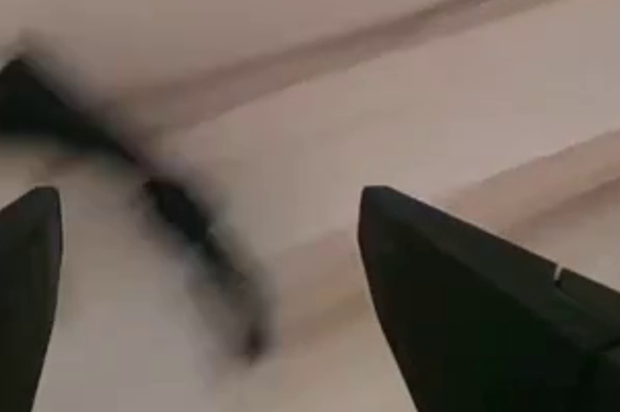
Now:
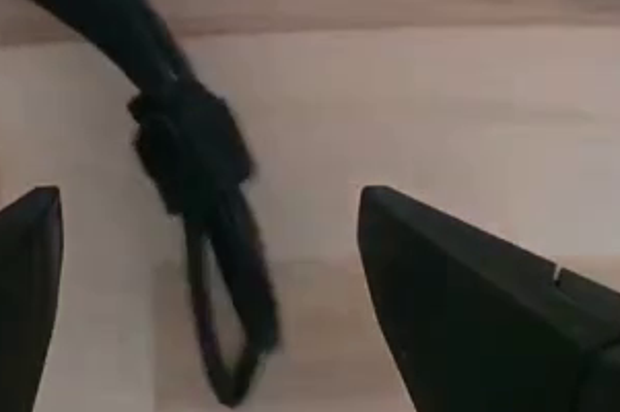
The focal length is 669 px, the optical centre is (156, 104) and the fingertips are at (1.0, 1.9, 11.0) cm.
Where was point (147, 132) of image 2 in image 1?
[166, 203]
